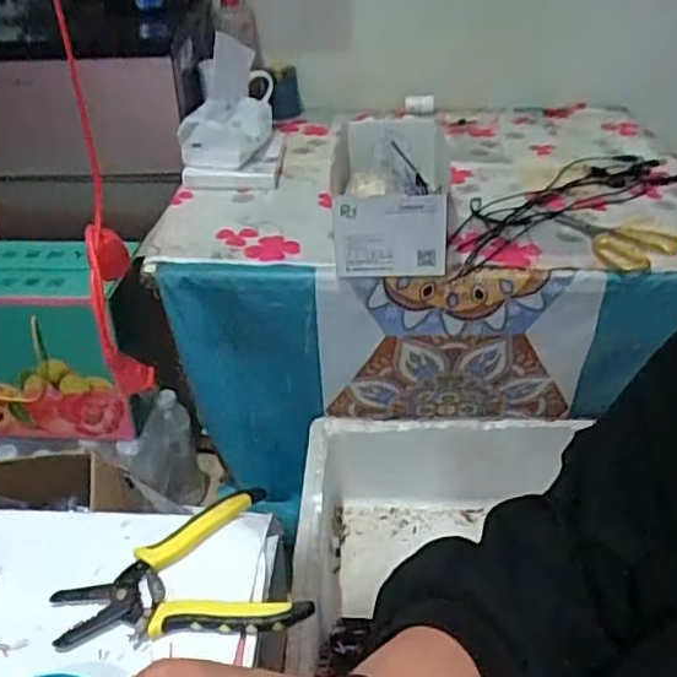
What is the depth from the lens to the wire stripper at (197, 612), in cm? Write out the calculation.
Opposite edges: (55, 593), (261, 500)
True size across the view ≈ 15.2 cm
Size in the image = sqrt((261 - 55)^2 + (593 - 500)^2) = 226 px
Focal length ≈ 730 px
Distance from the camera = focal length * true size / size in the image = 730 * 15.2 / 226 = 49.1 cm
